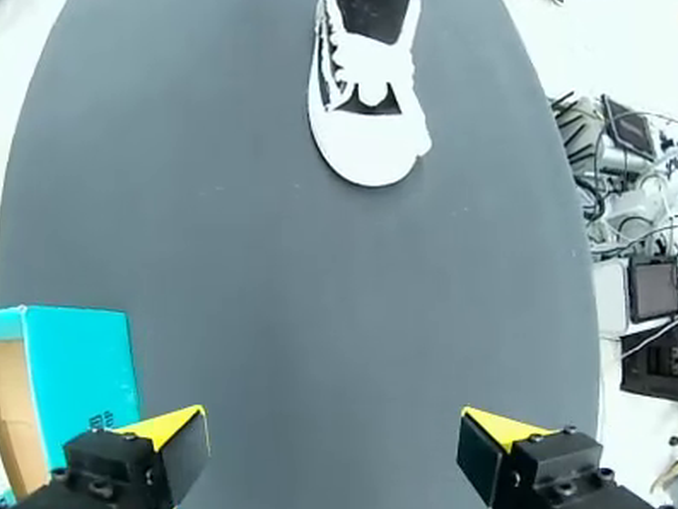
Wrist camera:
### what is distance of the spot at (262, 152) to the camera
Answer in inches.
Around 13.0 inches

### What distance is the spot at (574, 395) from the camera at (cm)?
Around 30.9 centimeters

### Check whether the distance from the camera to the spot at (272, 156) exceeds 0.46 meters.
No

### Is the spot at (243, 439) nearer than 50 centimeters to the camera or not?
Yes

